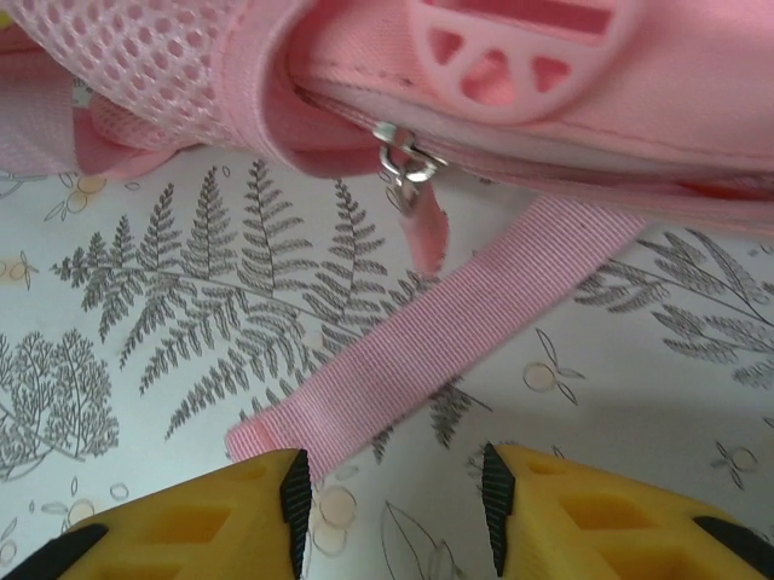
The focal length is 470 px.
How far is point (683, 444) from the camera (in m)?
0.120
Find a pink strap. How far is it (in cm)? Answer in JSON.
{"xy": [448, 338], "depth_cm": 13.9}
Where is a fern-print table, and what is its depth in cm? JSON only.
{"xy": [157, 302], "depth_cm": 16.1}
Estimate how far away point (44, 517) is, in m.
0.145
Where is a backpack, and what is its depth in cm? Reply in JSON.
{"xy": [677, 109], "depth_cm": 7.0}
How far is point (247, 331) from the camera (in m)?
0.152
